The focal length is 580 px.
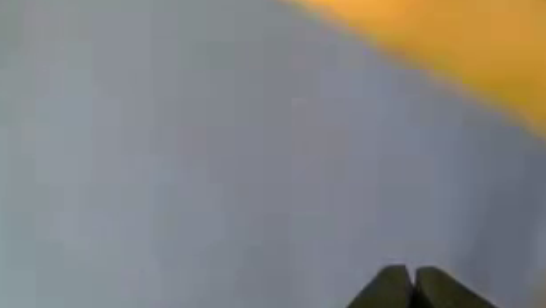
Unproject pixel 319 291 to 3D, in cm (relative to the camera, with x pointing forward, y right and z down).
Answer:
(21.8, 1.8, 5.3)

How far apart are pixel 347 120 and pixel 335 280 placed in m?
0.063

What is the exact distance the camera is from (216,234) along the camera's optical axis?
238 mm

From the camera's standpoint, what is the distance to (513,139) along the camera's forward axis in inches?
8.05

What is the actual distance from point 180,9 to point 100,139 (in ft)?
0.220

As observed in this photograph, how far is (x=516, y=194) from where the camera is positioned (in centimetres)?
20.0

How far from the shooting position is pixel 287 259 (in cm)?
22.5

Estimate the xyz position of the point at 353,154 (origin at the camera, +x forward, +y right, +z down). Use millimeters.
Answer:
(226, 32, 0)

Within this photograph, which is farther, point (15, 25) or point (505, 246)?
point (15, 25)

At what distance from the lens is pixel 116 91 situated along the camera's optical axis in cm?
26.9

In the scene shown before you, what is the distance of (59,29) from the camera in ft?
0.941

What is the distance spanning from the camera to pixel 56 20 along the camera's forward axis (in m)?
0.288

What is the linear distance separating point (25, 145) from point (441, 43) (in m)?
0.190

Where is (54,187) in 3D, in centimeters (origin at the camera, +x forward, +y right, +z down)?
(26.9, -9.5, 1.6)

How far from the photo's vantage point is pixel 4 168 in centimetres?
28.0

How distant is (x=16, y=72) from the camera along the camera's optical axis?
11.33 inches

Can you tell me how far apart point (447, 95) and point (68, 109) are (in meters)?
0.168

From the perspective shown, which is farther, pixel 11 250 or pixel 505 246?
pixel 11 250

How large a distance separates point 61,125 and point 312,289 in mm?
138

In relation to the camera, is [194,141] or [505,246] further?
[194,141]

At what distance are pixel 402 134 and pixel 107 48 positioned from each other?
0.461ft
